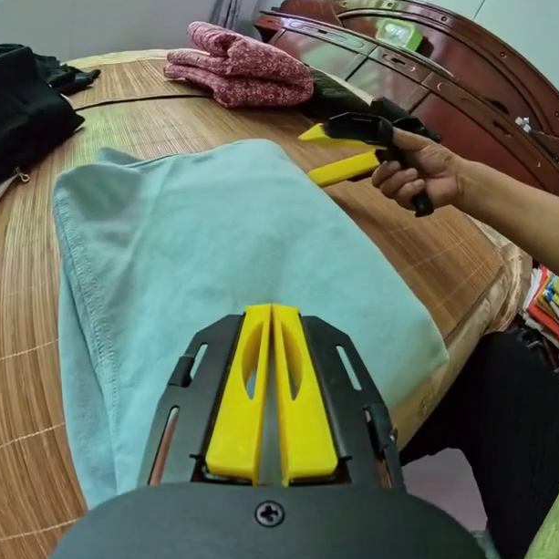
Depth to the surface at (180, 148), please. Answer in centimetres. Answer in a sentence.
Seen from the camera, the surface at (180, 148) lies at a depth of 37.8 centimetres.
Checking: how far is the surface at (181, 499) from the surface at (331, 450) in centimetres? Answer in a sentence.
Taking depth into account, the surface at (181, 499) and the surface at (331, 450) are 4.1 centimetres apart.
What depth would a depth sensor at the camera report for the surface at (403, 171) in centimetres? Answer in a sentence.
In camera coordinates, the surface at (403, 171) has a depth of 27.4 centimetres.
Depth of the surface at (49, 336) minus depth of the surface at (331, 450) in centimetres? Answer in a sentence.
Along the optical axis, the surface at (49, 336) is offset behind the surface at (331, 450) by 9.8 centimetres.
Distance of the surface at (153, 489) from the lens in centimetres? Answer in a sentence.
From where the picture was taken, the surface at (153, 489) is about 4.2 centimetres away.
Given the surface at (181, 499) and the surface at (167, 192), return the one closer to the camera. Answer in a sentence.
Of the surface at (167, 192) and the surface at (181, 499), the one nearer the lens is the surface at (181, 499).
